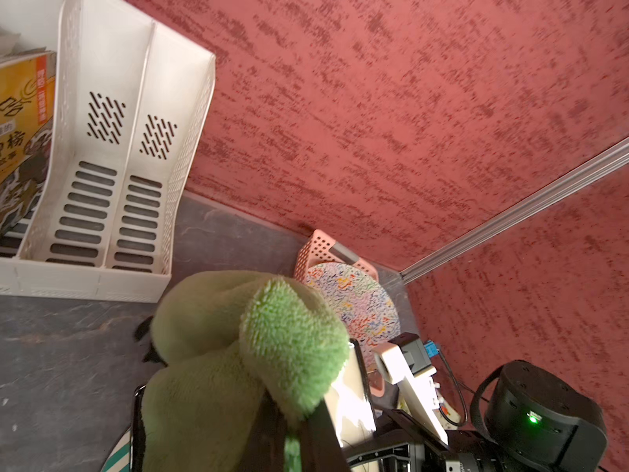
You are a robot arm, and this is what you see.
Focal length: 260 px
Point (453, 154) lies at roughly 60.9 cm from the camera.
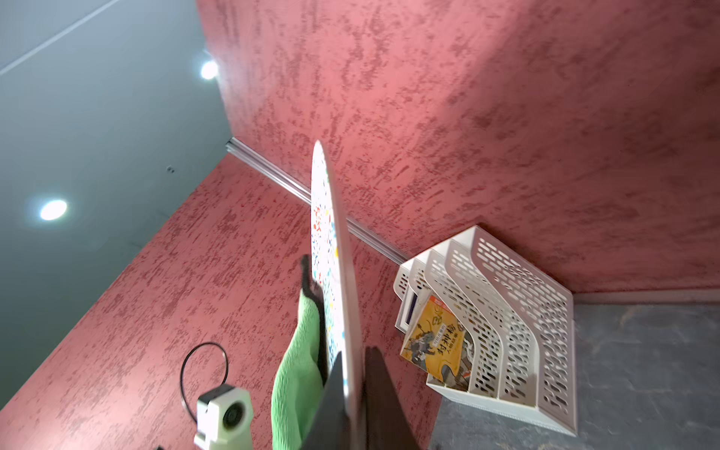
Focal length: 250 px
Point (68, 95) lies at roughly 134.6 cm from the camera.
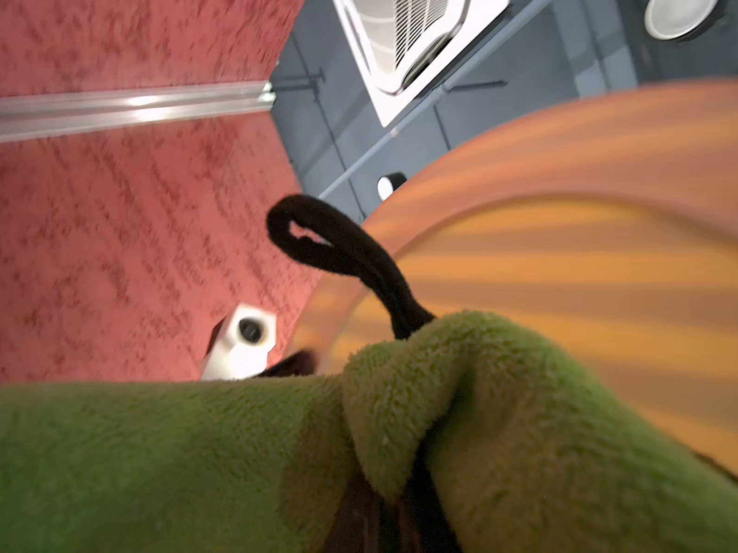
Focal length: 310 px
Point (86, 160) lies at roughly 50.9 cm from the camera.
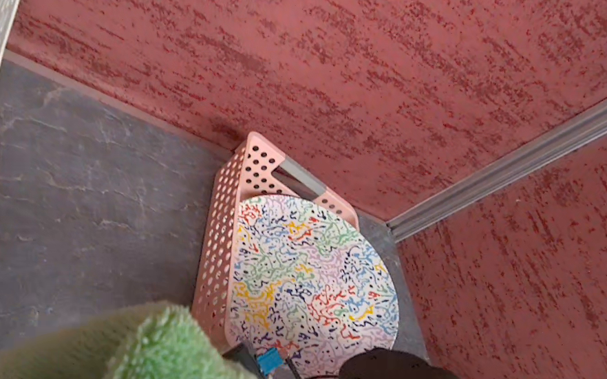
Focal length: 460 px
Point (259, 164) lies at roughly 64.0 cm from the camera.
